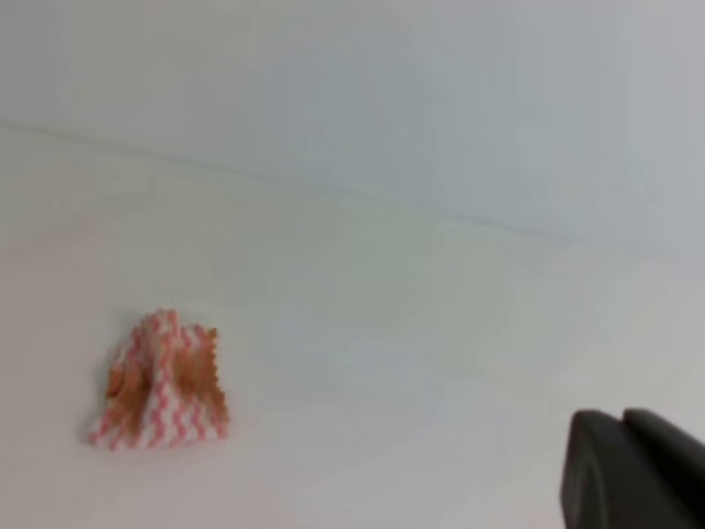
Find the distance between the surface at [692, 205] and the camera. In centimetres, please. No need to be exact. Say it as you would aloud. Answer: Sixty-four centimetres.
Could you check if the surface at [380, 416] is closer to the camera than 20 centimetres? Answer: Nope.
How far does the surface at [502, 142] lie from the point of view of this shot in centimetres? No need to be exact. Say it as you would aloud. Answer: Sixty-three centimetres.
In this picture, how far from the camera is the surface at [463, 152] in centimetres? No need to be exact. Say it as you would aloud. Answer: Sixty-four centimetres.
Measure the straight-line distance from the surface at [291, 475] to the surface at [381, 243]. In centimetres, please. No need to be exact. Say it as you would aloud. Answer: Twenty-six centimetres.
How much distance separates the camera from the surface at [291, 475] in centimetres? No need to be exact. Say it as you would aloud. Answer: Forty-four centimetres.
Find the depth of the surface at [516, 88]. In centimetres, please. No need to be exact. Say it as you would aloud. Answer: Sixty centimetres.
